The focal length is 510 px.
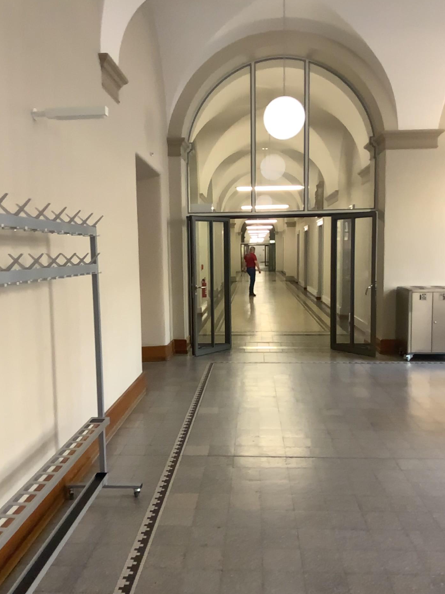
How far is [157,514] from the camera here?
3058mm

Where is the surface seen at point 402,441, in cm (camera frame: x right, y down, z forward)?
(144, 116, 409)

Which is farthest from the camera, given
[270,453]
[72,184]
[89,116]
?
[270,453]

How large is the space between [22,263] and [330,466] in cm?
253

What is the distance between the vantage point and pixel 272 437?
4.27 m

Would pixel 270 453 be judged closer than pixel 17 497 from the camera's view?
No

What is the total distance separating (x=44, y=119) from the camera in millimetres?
2979

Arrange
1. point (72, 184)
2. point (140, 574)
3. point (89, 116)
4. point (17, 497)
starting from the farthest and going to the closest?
point (72, 184) → point (89, 116) → point (140, 574) → point (17, 497)

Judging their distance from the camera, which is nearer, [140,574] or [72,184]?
[140,574]

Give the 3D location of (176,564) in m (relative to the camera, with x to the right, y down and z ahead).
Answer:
(-0.23, 1.35, 2.58)

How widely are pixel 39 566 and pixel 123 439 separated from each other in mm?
1840

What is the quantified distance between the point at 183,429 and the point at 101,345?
103 centimetres

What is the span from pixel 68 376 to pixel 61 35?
227 centimetres

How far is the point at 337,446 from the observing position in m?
4.04

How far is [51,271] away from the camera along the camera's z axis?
2507 mm

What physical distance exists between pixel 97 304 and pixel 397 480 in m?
2.45

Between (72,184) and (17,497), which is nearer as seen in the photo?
(17,497)

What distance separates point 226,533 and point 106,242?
8.65 feet

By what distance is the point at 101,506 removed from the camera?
312 centimetres

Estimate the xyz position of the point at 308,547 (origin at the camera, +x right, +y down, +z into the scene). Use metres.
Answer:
(0.46, 1.32, 2.70)

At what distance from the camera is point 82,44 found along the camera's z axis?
12.3 feet

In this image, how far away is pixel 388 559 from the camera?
102 inches

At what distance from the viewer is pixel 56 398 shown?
322cm
